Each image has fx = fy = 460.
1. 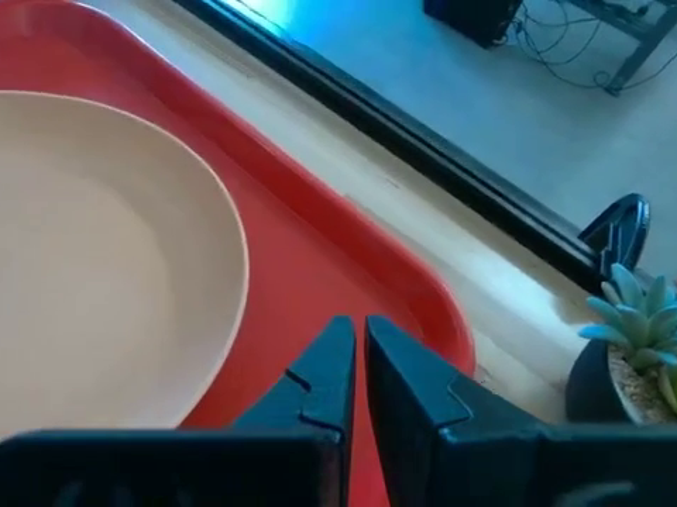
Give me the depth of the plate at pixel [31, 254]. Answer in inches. 9.9 inches.
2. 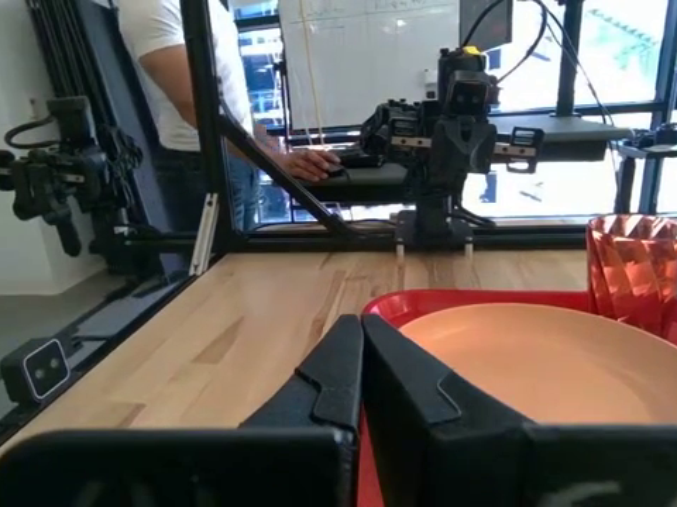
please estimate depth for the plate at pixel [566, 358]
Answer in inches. 16.6 inches.
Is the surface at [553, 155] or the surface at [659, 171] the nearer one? The surface at [553, 155].
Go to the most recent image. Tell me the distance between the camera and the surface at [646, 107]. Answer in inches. 127.0 inches.
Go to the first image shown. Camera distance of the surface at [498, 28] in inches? 103.1 inches.
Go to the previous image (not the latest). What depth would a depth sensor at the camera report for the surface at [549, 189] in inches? 77.6 inches.
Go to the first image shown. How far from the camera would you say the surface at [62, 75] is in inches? 13.7 inches.
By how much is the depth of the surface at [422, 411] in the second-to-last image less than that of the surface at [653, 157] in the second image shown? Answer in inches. 84.7 inches.
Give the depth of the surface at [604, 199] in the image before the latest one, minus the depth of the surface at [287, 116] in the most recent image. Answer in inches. -50.4 inches.
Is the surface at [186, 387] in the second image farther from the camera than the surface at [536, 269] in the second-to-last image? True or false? True.
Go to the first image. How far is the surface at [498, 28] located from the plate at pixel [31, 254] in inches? 113.8 inches.
